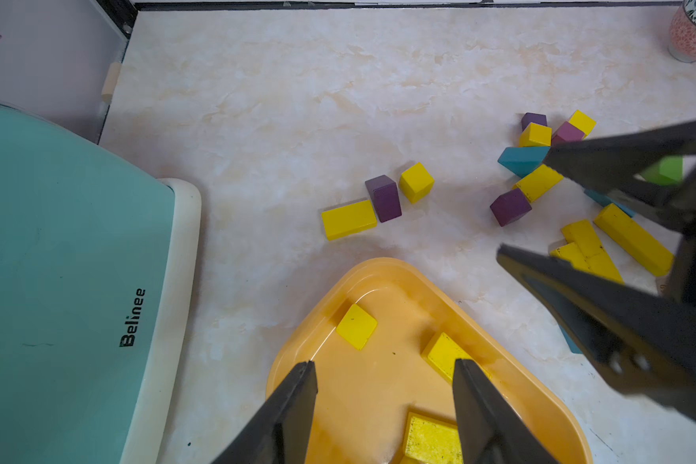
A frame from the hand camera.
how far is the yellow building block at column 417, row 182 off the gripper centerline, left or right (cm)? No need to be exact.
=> 4 centimetres to the right
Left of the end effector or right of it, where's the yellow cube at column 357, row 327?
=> Left
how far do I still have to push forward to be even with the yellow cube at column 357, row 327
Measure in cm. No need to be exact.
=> 12 centimetres
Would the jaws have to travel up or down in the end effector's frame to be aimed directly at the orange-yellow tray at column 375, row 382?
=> Down
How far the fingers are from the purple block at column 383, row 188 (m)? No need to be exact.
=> 0.23 metres
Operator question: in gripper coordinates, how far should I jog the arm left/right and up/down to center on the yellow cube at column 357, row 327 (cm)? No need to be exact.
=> 2 centimetres to the left; 10 centimetres down
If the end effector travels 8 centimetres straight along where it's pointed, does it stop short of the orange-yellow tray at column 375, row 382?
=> Yes
